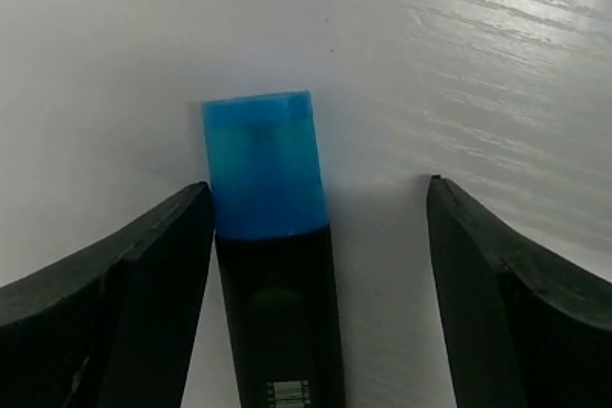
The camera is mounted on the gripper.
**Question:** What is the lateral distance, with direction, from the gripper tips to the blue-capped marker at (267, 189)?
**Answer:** Left 11 millimeters.

